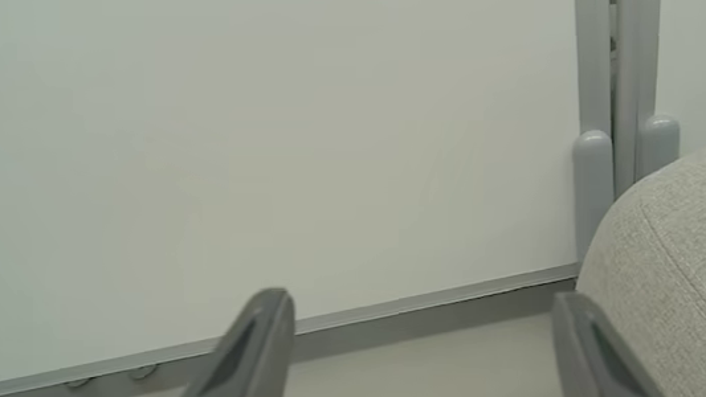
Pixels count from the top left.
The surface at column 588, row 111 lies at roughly 0.63 metres from the camera.
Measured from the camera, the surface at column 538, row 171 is 0.66 metres away.
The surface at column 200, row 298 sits 0.72 metres from the camera.
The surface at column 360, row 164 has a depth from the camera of 0.65 metres.
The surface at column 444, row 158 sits 0.65 metres from the camera.
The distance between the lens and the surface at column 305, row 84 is 0.61 metres.
